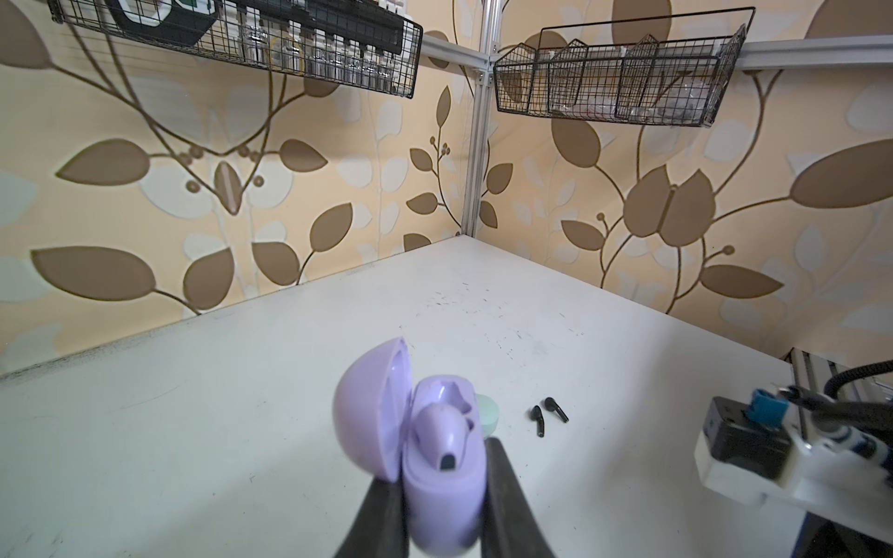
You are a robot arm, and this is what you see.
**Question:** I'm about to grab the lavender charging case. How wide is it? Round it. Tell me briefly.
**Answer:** Best guess: 3 centimetres.

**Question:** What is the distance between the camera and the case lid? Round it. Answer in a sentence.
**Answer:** It's 8 centimetres away.

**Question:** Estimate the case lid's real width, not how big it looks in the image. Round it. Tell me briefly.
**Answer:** 2 centimetres or so.

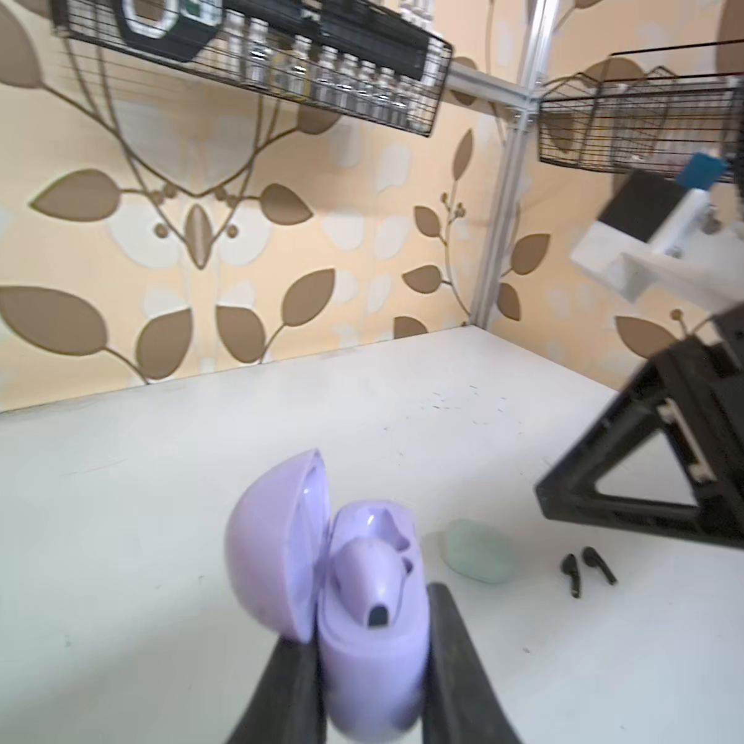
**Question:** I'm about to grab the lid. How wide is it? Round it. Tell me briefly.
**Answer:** Best guess: 2 centimetres.

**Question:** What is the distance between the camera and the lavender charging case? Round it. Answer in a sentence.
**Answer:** It's 8 centimetres away.

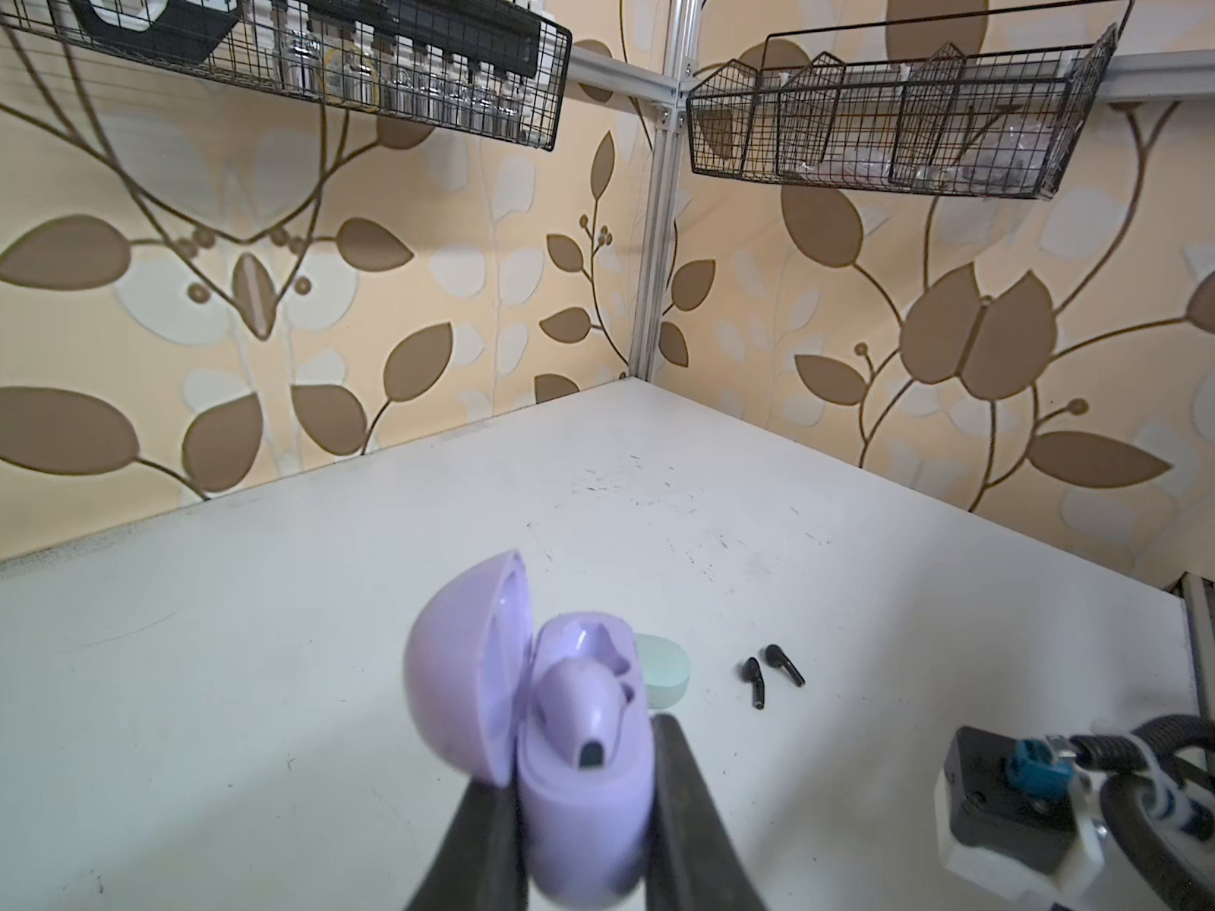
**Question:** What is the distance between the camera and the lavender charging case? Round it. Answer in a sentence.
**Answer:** It's 8 centimetres away.

